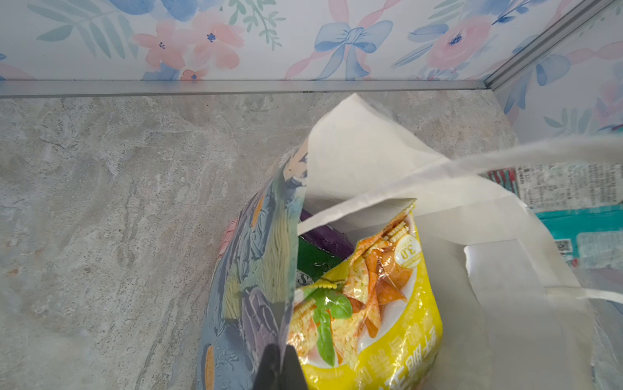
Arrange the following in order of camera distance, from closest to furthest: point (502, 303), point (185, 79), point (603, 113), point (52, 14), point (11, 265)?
point (502, 303), point (11, 265), point (52, 14), point (185, 79), point (603, 113)

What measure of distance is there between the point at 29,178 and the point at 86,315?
0.158 meters

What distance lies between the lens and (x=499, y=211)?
18.1 centimetres

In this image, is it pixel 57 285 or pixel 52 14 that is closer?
pixel 57 285

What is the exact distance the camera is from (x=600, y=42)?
634mm

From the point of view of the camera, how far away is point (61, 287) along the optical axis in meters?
0.257

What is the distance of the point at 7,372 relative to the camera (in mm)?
220

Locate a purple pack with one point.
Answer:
(325, 238)

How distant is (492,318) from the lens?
209mm

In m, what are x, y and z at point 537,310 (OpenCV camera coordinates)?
(0.141, 0.068, 0.188)

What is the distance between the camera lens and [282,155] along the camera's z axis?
426 mm

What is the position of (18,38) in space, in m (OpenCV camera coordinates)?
(-0.336, -0.168, 0.284)

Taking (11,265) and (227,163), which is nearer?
(11,265)

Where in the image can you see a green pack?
(315, 261)

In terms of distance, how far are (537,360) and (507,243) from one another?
0.068 meters

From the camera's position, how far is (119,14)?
0.308 metres

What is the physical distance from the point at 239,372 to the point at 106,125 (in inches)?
13.83

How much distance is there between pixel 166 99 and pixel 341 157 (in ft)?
1.089

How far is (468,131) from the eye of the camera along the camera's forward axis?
651 mm
